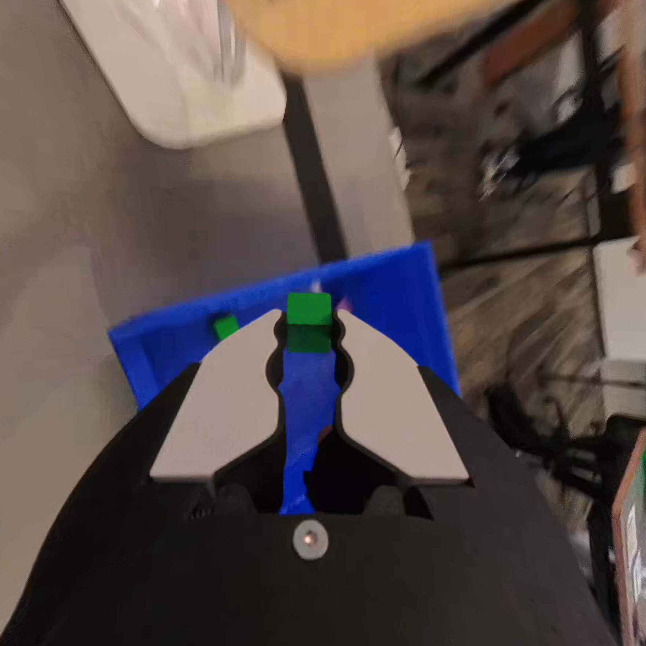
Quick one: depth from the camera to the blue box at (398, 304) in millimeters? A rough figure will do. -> 361 mm
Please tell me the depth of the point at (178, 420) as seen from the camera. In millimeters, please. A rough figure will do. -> 72 mm
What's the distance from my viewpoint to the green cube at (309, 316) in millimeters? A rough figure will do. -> 126 mm
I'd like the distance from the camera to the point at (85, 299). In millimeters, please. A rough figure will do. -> 223 mm
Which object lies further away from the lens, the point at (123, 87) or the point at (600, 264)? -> The point at (600, 264)
